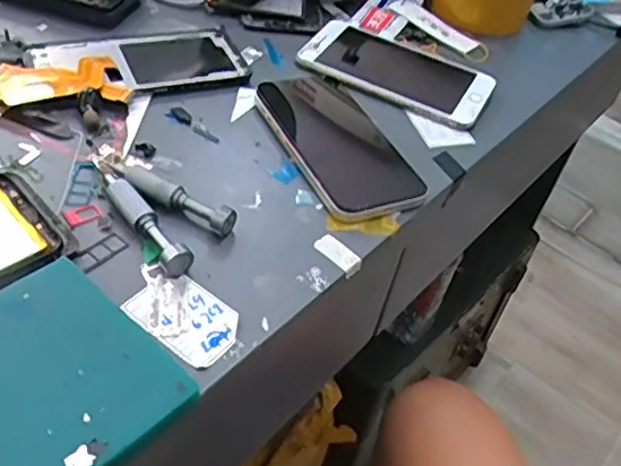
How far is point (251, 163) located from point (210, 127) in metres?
0.046

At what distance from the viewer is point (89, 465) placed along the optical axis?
27.0 cm

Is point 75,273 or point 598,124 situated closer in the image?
point 75,273

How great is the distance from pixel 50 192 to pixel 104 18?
0.656 feet

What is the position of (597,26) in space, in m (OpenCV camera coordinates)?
(0.302, -0.217, 0.691)

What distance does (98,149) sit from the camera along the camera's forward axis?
0.435 metres

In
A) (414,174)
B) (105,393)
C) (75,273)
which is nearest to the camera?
(105,393)

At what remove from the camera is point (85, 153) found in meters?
0.431

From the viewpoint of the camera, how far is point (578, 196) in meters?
1.789

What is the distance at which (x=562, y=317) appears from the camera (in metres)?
1.407

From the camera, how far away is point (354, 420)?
84.5cm

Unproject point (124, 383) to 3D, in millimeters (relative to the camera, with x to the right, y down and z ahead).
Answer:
(-84, 69, 299)

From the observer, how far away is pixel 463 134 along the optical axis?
503 mm

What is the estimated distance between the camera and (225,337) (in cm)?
34.3

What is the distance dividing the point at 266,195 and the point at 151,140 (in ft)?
0.297

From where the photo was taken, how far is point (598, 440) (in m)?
1.171

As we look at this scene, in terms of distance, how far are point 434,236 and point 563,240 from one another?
30.7cm

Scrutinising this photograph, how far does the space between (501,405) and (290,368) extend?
59.9cm

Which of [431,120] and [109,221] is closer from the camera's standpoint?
[109,221]

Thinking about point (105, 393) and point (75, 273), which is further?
point (75, 273)

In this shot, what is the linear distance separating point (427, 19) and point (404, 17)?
0.075ft

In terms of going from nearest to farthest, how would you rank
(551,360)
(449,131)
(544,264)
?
(449,131) → (551,360) → (544,264)

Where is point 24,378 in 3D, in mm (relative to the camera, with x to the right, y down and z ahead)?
(-127, 65, 292)
